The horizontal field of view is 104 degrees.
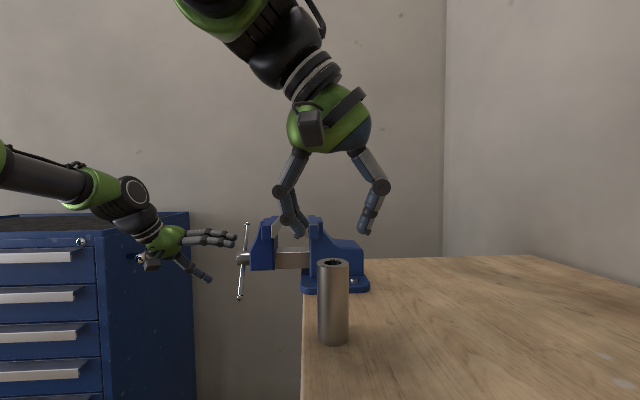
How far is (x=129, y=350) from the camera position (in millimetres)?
703

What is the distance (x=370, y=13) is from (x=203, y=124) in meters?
0.85

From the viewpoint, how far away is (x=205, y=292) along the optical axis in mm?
1100

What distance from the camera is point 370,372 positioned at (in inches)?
10.34

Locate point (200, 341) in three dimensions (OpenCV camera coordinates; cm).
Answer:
(-52.5, 62.2, 111.1)

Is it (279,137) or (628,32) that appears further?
(279,137)

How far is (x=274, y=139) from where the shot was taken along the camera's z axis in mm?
1079

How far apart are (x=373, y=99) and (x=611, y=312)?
0.96 metres

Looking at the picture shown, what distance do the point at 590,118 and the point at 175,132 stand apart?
1.29m

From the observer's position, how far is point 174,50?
1.04 m

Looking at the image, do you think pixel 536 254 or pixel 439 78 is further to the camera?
pixel 439 78

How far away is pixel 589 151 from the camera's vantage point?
1.797 ft

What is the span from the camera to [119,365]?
665 mm

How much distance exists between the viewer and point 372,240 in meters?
1.13

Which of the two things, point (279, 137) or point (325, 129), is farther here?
point (279, 137)

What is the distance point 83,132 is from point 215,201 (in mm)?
595

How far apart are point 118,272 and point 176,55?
870 mm

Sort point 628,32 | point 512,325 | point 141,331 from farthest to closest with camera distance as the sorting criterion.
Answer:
point 141,331
point 628,32
point 512,325

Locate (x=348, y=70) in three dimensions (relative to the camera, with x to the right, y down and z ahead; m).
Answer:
(0.122, -0.553, 1.080)

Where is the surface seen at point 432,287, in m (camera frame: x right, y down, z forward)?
(0.212, 0.165, 0.477)

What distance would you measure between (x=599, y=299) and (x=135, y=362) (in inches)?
42.66

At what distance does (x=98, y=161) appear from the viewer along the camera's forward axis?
1045mm

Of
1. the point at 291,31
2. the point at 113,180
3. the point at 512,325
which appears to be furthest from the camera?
the point at 113,180
